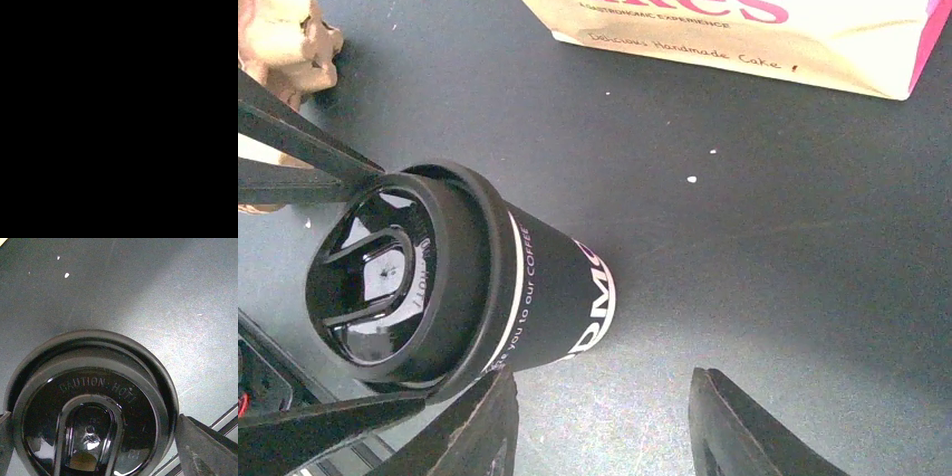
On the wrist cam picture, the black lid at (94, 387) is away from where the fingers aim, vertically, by 25 mm up.
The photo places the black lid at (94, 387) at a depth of 82 mm.
